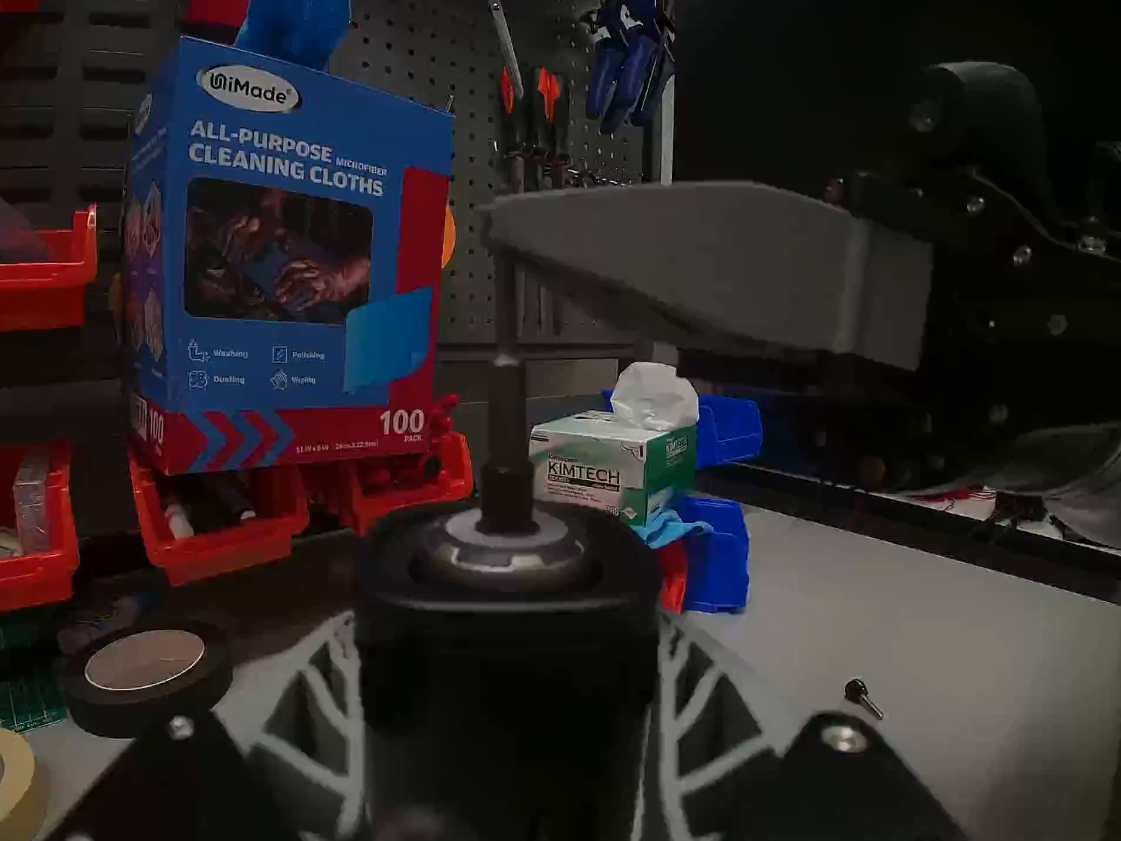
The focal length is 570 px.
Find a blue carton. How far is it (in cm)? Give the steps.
Location: (284, 189)
Opposite edges: (265, 464), (296, 64)
Span in the image = √((296 - 265)² + (464 - 64)²) = 401 px
True span ≈ 23.4 cm
Depth = focal length · true span / span in the image = 570 · 23.4 / 401 = 33.3 cm
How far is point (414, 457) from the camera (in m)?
0.434
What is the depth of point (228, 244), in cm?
29.5
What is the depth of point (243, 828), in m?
0.060
